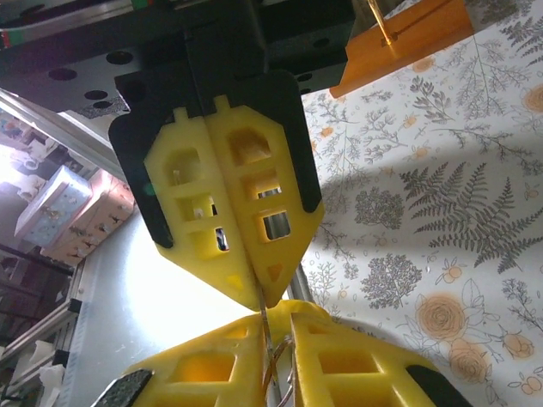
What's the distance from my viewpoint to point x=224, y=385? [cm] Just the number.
6.0
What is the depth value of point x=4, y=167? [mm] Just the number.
1078
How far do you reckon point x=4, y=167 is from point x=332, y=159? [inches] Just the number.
44.1
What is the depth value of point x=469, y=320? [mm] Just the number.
281
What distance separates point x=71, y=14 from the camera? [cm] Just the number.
7.9
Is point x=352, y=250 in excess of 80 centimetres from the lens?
no
